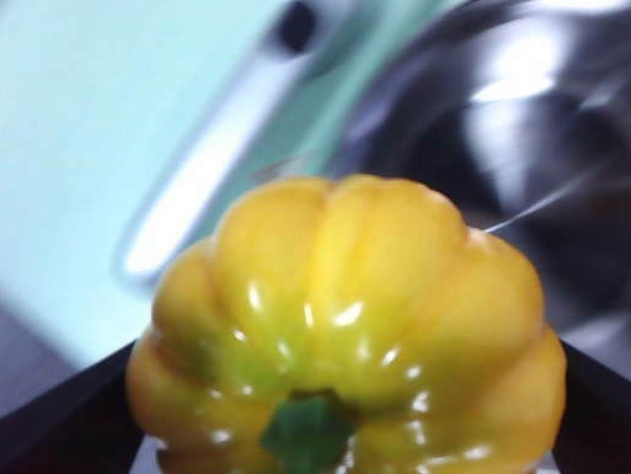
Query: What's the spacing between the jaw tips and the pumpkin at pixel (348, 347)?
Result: 45 millimeters
